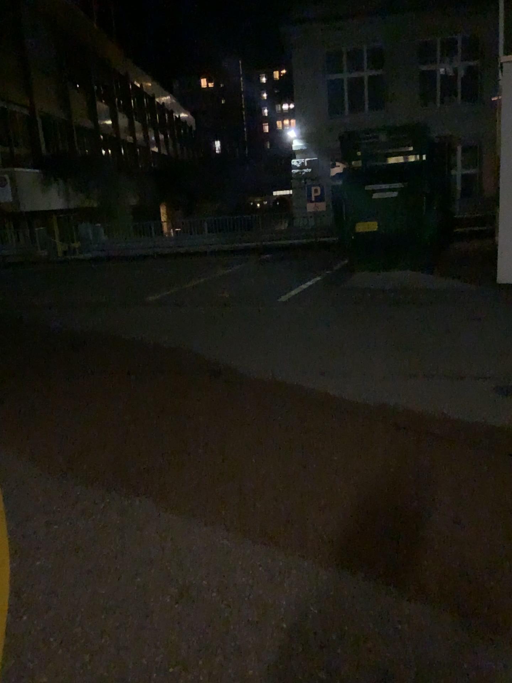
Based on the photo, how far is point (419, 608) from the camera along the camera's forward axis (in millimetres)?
2100

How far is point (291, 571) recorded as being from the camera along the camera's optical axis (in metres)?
2.38

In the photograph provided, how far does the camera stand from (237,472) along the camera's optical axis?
3312 mm

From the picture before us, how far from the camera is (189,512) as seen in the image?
290cm

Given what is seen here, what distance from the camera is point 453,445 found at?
3.52 metres

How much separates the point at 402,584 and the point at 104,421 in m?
2.66

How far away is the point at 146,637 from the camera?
6.68ft

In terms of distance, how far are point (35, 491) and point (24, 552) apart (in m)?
0.64

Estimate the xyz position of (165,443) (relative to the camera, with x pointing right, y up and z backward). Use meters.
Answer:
(-0.60, -0.73, -3.79)

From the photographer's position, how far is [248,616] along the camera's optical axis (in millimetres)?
2119

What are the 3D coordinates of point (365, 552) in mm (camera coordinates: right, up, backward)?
(478, -943, -2459)

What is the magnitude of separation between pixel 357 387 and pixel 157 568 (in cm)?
271

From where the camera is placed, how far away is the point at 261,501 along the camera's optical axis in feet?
9.72

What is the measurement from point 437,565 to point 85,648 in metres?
1.40

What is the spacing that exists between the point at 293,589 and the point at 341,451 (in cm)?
138

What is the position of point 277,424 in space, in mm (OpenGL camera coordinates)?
(159, -640, -4035)

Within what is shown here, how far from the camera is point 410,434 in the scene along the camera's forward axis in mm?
3742
